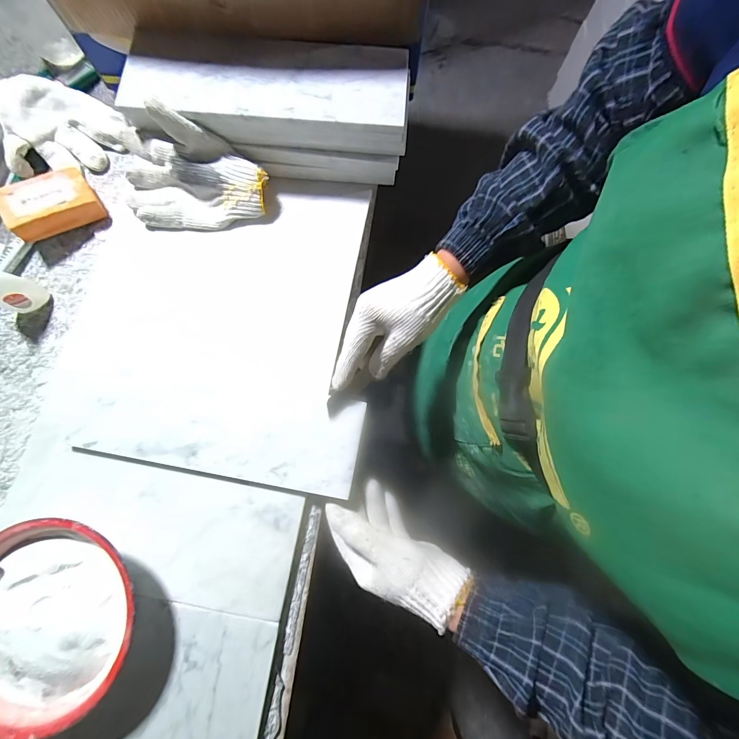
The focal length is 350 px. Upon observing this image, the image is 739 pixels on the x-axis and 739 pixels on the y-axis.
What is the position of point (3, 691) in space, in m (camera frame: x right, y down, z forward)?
(-0.318, 0.279, 0.301)

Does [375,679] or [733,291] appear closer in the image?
[733,291]

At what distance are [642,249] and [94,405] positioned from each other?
47.9cm

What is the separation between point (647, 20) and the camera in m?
0.219

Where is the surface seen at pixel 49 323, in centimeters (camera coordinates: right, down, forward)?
(-37.9, -5.4, 41.1)

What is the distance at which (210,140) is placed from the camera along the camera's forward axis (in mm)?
389

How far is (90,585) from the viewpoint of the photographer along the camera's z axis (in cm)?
31.4

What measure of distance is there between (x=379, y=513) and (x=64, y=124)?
615mm

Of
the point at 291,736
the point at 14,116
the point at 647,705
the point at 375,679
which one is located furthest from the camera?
the point at 375,679

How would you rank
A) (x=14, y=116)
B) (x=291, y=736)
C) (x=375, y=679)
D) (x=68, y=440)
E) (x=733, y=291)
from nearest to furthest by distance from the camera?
(x=733, y=291)
(x=68, y=440)
(x=14, y=116)
(x=291, y=736)
(x=375, y=679)

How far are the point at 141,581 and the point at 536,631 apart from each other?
1.193 ft

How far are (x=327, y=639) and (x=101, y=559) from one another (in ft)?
3.349

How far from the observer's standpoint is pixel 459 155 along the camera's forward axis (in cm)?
136.2

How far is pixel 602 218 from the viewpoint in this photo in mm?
187

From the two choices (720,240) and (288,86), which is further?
(288,86)

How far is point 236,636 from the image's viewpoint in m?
0.339

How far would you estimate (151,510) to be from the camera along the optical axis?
14.16 inches

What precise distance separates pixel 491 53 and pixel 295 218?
63.74 inches

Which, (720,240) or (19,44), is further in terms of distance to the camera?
(19,44)

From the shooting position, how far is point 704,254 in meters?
0.143

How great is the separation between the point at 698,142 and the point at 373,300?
0.235 meters

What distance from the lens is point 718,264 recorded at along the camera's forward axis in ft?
0.459

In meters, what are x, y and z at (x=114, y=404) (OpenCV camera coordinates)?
(-0.273, 0.037, 0.372)
